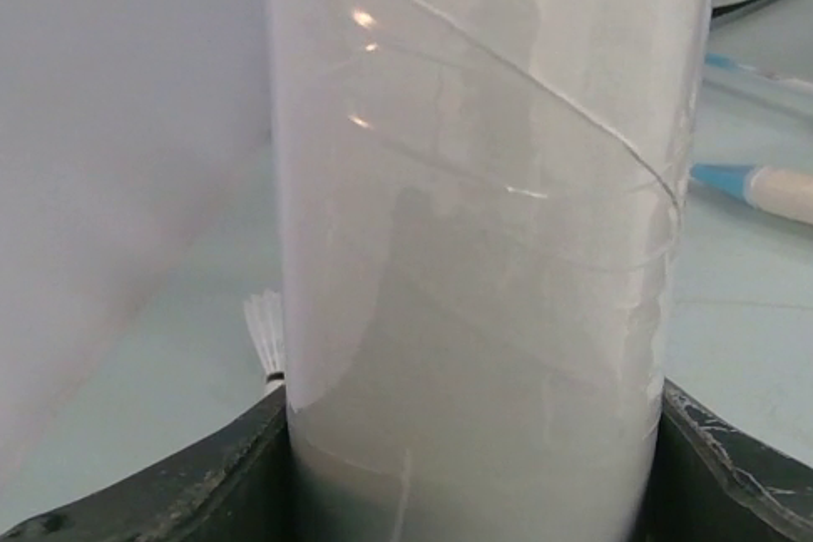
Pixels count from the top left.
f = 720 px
my fingertips and the white shuttlecock: how far apart? A rough figure will do.
About 15 in straight-line.
Say the depth of the white tube seen at (490,14). A rough figure will do.
Roughly 3 in.
